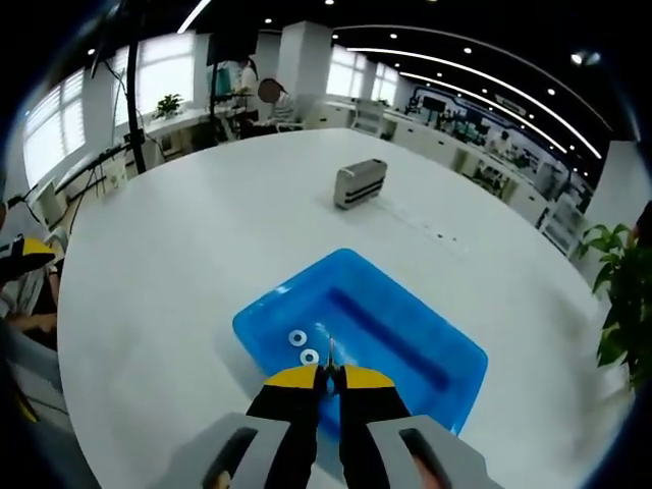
**Does the surface at [297, 325] lie beyond 10 centimetres of the camera? Return a boolean.**
True

**Tell me how far into the scene the surface at [281, 262] sits, measured from the camera. Give it in centimeters. Round it. Don't use digits.**
Twenty-five centimetres.

**Tell me the distance between the camera and the surface at [381, 168]. Give it in centimeters. Round it. Don't use digits.**
Thirty-four centimetres.

**Can you tell how far the surface at [341, 98] is from the camera (centimeters)? Round it. Don't use digits.**
Four hundred thirty centimetres.

**Distance of the surface at [297, 325] relative to the surface at [381, 168] (centimeters)? Round it. Don't use digits.**
Twenty-nine centimetres.

**how far between the surface at [216, 288] and the surface at [341, 98]
Give it in centimeters. Round it. Don't use digits.**
Five hundred eighty-three centimetres.

